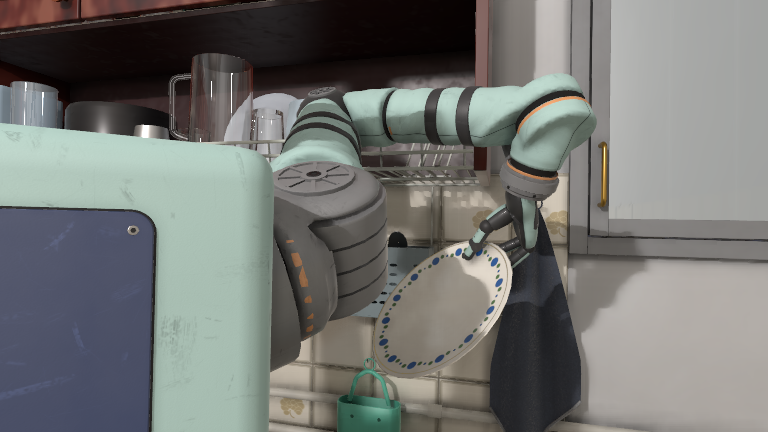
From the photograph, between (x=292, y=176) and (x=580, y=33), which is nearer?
(x=292, y=176)

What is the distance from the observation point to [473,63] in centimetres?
95.4

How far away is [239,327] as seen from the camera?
0.605 ft

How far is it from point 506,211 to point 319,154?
274mm

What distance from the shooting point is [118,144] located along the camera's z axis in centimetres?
16.5

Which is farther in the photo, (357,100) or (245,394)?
(357,100)

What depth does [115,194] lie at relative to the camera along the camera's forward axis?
16.2 centimetres

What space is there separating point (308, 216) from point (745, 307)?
0.944 meters

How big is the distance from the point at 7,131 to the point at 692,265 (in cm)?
102.9

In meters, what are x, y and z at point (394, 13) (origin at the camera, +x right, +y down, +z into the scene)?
(0.019, -0.370, 0.795)

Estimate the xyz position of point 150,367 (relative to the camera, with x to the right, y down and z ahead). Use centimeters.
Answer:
(-9.0, 5.8, 16.7)

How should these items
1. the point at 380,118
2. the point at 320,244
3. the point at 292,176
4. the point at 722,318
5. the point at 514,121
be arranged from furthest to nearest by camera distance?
1. the point at 722,318
2. the point at 380,118
3. the point at 514,121
4. the point at 292,176
5. the point at 320,244

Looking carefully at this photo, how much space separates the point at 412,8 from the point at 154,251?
2.400ft

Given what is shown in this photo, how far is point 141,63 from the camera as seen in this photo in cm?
107.7

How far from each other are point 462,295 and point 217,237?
402mm

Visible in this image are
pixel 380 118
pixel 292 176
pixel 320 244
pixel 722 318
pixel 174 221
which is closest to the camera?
pixel 174 221

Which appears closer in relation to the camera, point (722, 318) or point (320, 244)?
point (320, 244)

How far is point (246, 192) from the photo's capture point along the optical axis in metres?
0.186

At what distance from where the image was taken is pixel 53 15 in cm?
88.1

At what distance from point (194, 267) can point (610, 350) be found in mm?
932

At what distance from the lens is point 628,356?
0.882m

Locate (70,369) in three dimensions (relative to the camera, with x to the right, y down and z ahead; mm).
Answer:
(-111, 54, 154)

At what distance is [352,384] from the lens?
95.7cm
